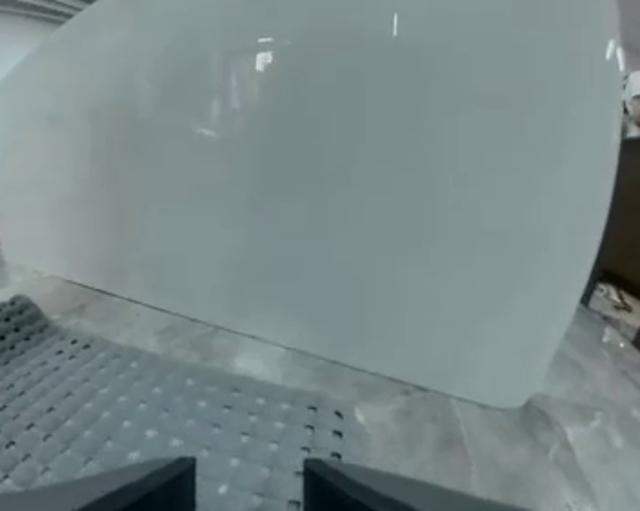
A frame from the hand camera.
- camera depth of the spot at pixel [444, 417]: 27.8 centimeters
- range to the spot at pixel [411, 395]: 30.6 centimeters
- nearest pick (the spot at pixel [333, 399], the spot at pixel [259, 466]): The spot at pixel [259, 466]
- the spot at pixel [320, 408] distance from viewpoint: 25.1 centimeters
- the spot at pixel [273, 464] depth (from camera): 17.8 centimeters
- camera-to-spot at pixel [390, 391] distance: 30.7 centimeters
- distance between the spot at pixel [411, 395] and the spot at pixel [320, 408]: 12.4 centimeters
